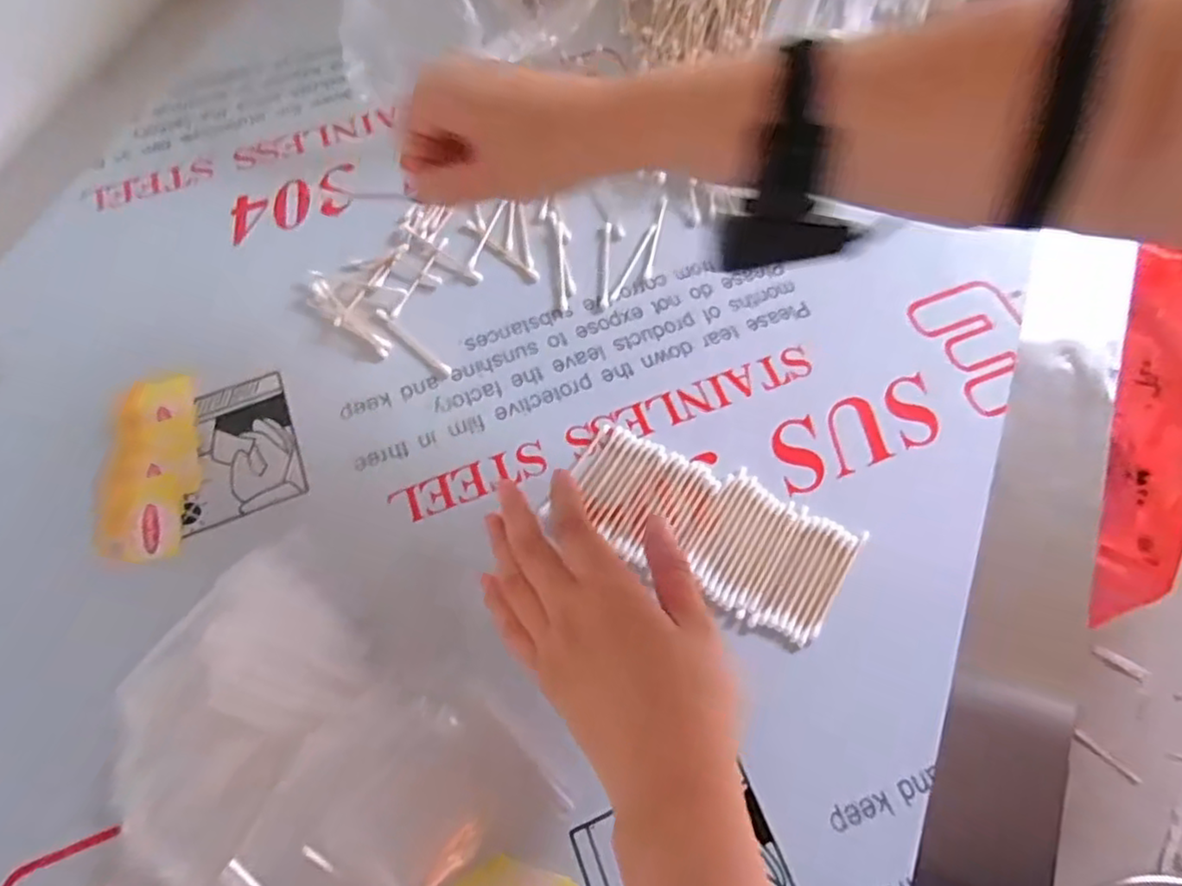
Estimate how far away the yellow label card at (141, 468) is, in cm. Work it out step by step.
Opposite edges: (175, 374), (130, 562)
True span ≈ 11.7 cm
Span in the image = √((175 − 130)² + (562 − 374)²) = 193 px
Focal length ≈ 670 px
Depth = focal length × true span ÷ span in the image = 670 × 11.7 ÷ 193 = 40.6 cm
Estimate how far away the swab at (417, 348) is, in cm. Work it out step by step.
Opposite edges: (374, 312), (450, 377)
True span ≈ 6.6 cm
Span in the image = √((450 − 374)² + (377 − 312)²) = 100 px
Depth = focal length × true span ÷ span in the image = 670 × 6.6 ÷ 100 = 44.2 cm
